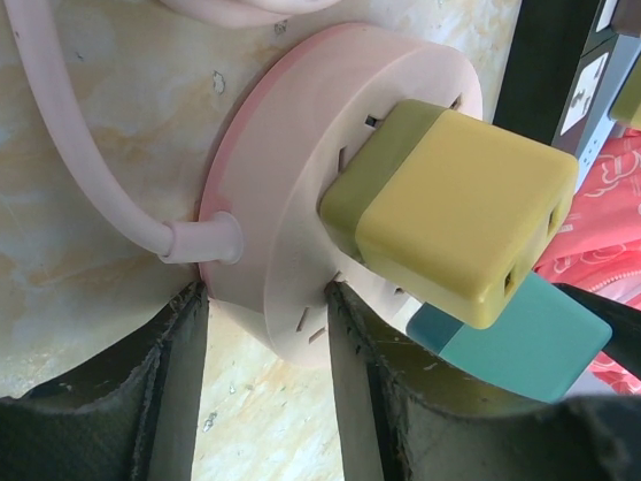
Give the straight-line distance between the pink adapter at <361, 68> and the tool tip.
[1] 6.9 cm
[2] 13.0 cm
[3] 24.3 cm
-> 1
